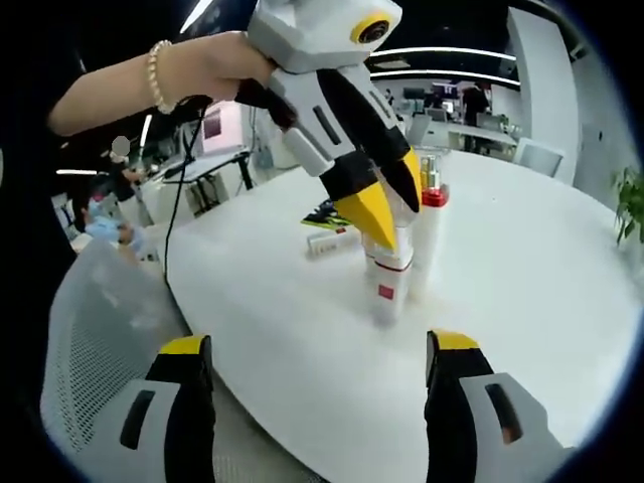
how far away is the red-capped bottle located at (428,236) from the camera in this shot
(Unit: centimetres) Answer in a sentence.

From the viewpoint of this photo, the red-capped bottle located at (428,236) is 17.9 cm away.

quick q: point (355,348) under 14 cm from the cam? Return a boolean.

false

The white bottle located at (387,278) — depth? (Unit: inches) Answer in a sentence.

From the lens, the white bottle located at (387,278) is about 6.8 in away.

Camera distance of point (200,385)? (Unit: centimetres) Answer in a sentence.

The camera sees point (200,385) at a depth of 6.2 cm.

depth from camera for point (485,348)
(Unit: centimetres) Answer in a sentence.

The z-distance from the camera to point (485,348) is 14.9 cm.

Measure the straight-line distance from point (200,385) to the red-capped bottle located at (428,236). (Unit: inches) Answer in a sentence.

The segment joining point (200,385) and the red-capped bottle located at (428,236) has a length of 7.8 in.

